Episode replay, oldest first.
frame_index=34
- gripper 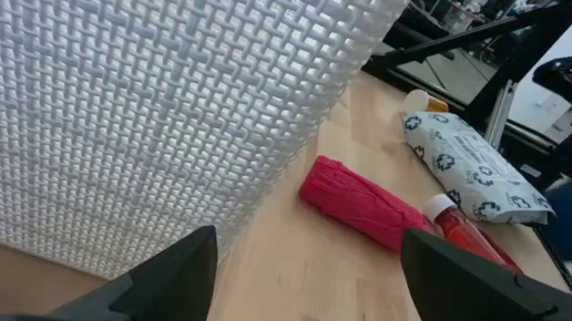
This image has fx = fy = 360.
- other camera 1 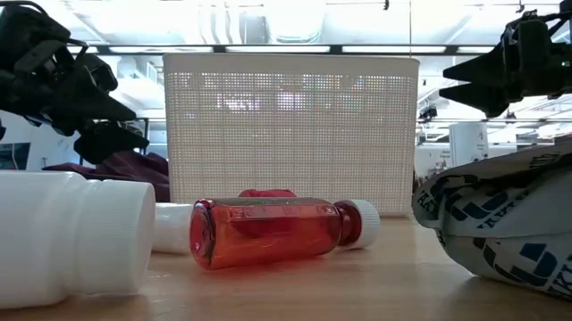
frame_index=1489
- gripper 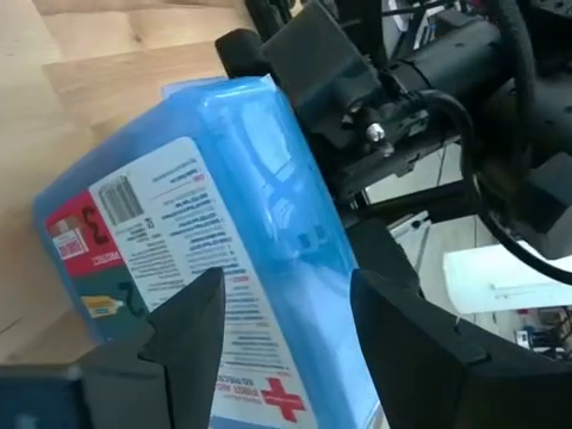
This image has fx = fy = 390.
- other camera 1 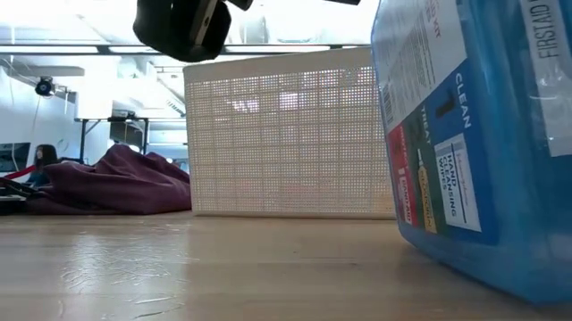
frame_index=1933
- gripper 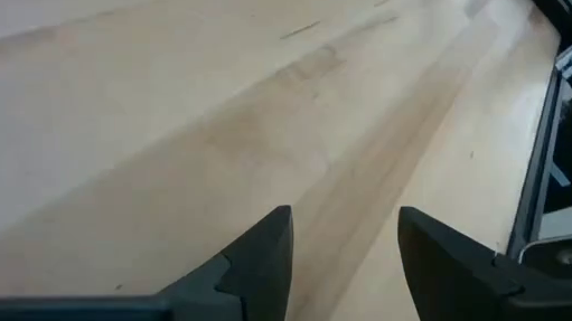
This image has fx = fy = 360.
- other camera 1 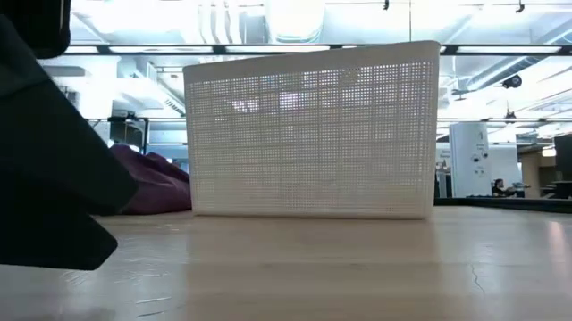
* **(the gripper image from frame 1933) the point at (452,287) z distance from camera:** 70 mm
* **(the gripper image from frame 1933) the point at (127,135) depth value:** 116 mm
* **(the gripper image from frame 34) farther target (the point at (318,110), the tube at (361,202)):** The tube at (361,202)
